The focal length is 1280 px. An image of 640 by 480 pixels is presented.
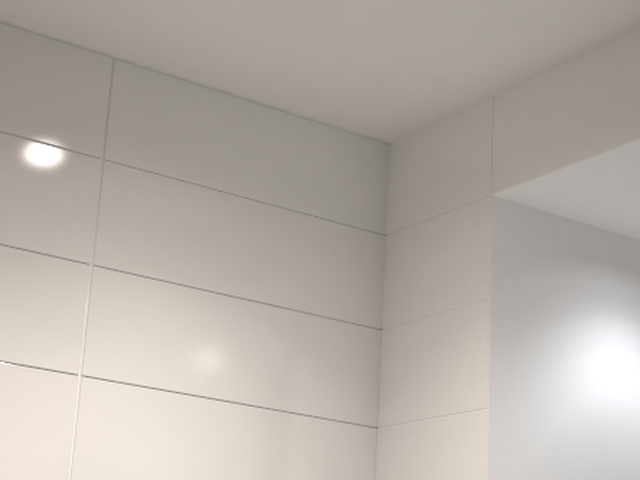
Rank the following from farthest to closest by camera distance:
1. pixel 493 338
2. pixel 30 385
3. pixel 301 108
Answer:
pixel 301 108
pixel 493 338
pixel 30 385

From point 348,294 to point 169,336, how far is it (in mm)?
586

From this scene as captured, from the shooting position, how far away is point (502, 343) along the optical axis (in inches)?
127

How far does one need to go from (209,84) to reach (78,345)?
0.82m

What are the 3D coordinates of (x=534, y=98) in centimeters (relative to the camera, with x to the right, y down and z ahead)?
(54, -36, 328)

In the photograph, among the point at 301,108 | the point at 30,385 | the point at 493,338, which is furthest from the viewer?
the point at 301,108

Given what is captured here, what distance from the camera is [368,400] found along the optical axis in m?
3.52

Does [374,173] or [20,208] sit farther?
[374,173]

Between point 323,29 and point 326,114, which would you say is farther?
point 326,114

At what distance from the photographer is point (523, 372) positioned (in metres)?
3.26

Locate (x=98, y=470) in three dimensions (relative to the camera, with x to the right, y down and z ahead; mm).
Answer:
(-531, 553, 3023)

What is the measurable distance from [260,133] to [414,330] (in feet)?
2.25

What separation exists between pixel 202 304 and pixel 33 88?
691mm

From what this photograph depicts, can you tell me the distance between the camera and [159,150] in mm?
3327

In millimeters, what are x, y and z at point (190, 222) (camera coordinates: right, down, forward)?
(-338, -45, 3331)

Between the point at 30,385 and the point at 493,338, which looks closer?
the point at 30,385

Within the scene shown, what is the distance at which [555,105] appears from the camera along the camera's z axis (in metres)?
3.20

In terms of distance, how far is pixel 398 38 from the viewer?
3143 mm

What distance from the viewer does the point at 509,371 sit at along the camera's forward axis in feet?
10.6

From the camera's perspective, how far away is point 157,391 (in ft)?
10.4

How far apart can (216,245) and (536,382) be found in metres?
0.90

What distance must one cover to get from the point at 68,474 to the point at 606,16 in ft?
5.39

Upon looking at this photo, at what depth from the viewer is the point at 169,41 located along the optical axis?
126 inches
